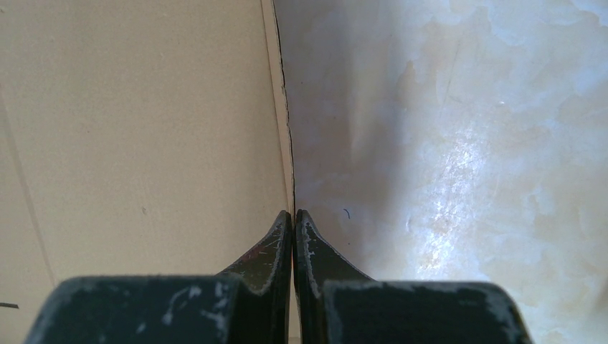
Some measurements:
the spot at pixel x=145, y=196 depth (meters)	0.210
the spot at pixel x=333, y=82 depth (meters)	0.166
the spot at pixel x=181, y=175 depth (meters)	0.199
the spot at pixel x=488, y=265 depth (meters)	0.165
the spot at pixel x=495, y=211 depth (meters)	0.157
